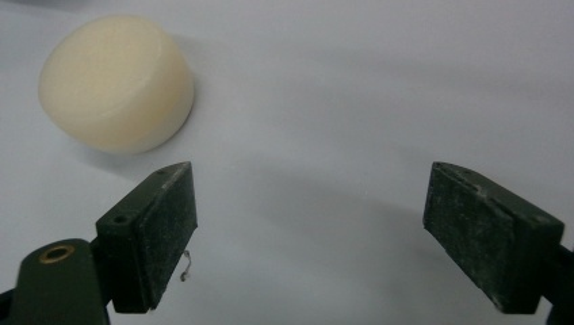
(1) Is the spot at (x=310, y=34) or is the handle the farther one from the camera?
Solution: This photo doesn't show any handle.
(2) How far away does the spot at (x=432, y=312) sit from the point where this was shot?
Solution: 104mm or so.
(3) How far away from the viewer does the soap sit?
Solution: The depth is 125mm.
